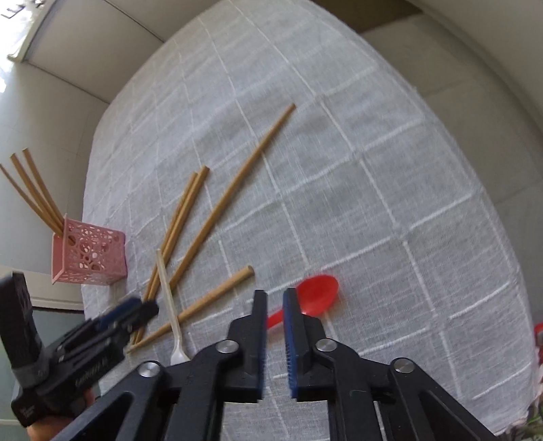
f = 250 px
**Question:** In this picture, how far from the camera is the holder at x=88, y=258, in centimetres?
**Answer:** About 25.8 centimetres

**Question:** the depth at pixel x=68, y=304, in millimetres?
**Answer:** About 421 millimetres

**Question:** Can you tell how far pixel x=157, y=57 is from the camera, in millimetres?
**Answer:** About 424 millimetres

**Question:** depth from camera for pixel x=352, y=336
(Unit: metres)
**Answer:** About 0.162 metres

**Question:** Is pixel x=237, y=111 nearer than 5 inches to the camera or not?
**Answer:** No

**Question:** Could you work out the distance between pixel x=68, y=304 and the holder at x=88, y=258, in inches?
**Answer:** About 12.5 inches

